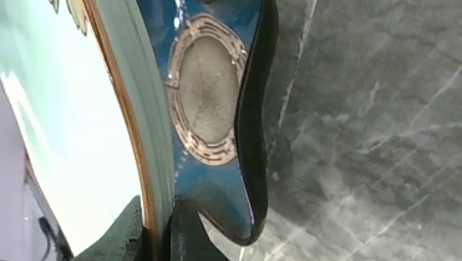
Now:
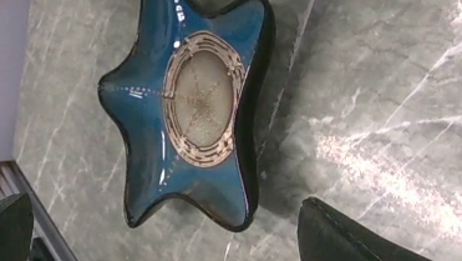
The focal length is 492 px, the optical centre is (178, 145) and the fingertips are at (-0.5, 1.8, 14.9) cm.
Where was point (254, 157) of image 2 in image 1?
[263, 157]
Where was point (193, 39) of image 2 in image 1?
[195, 23]
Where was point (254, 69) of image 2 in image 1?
[255, 62]
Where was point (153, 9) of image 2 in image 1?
out of view
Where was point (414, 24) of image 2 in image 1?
[442, 4]
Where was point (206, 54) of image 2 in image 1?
[208, 40]
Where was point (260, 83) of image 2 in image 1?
[265, 75]
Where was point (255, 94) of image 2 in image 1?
[260, 88]
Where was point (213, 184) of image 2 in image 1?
[220, 186]
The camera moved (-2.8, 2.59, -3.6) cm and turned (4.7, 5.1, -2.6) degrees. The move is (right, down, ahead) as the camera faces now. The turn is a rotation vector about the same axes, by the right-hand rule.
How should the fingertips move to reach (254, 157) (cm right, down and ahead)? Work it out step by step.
Same point in image 1: (263, 157)
Lens distortion: small
Corrected for the turn = (263, 157) rotated by (-4.7, -5.1, 2.6) degrees = (217, 200)
Disparity in y = 200 - 157 = 43 px
Pixels from centre = 200 - 145 = 55 px
Depth = (focal length × move down - pixels from centre × move ahead) / disparity = (492 × 2.59 - 55 × (-3.6)) / 43 = (1274.28 - (-198)) / 43 = 1472.28 / 43 = 34.2 cm
Right of the camera = (x - centre x) × depth / focal length = (254 - 178) × 34.2 / 492 = 5.3 cm
Down from the camera = (y - centre y) × depth / focal length = (157 - 145) × 34.2 / 492 = 0.8 cm
Offset = (right, down, depth) - fingertips = (5.3, 0.8, 34.2) - (-0.5, 1.8, 14.9) = (5.8, -1.0, 19.3) cm
Between the fingers? no
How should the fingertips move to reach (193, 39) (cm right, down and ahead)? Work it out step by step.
Same point in image 1: (195, 23)
Lens distortion: small
Corrected for the turn = (195, 23) rotated by (-4.7, -5.1, 2.6) degrees = (156, 65)
Disparity in x = 156 - 193 = -37 px
Pixels from centre = 156 - 178 = -22 px
Depth = (focal length × move right - pixels from centre × move ahead) / disparity = (492 × (-2.8) - (-22) × (-3.6)) / (-37) = (-1377.6 - 79.2) / (-37) = -1456.8 / (-37) = 39.4 cm
Right of the camera = (x - centre x) × depth / focal length = (193 - 178) × 39.4 / 492 = 1.2 cm
Down from the camera = (y - centre y) × depth / focal length = (39 - 145) × 39.4 / 492 = -8.5 cm
Offset = (right, down, depth) - fingertips = (1.2, -8.5, 39.4) - (-0.5, 1.8, 14.9) = (1.7, -10.3, 24.5) cm
Between the fingers? no
